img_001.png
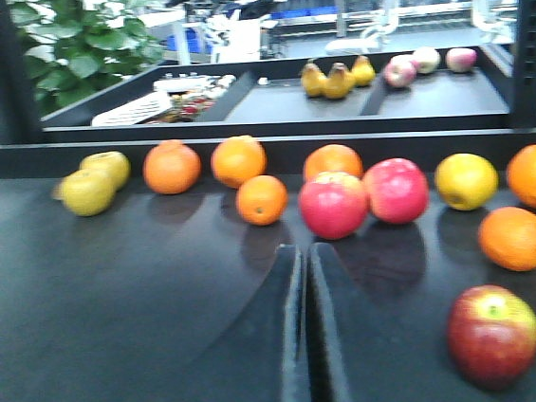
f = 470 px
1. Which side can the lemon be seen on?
Right.
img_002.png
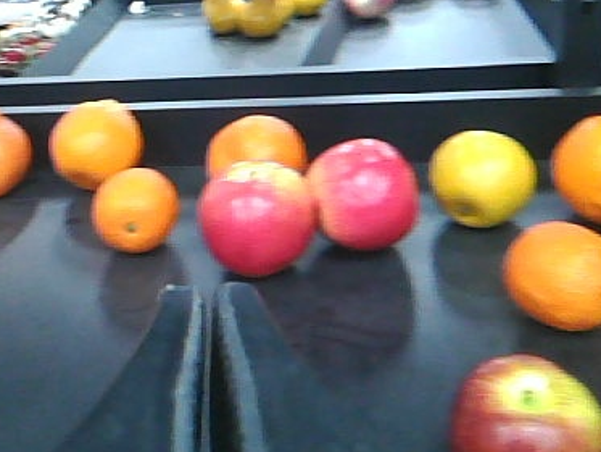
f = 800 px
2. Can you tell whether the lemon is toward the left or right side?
Right.
